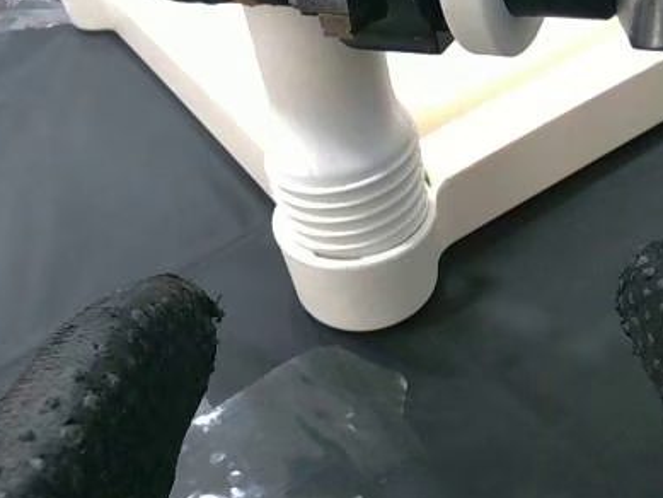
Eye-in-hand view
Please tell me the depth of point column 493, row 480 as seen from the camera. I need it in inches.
8.9 in.
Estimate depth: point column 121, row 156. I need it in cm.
Roughly 39.4 cm from the viewpoint.
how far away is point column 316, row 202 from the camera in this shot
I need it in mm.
226 mm, roughly.
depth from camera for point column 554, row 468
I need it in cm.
About 22.4 cm.
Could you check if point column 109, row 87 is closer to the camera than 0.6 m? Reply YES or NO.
YES
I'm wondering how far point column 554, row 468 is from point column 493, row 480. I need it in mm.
The distance is about 20 mm.
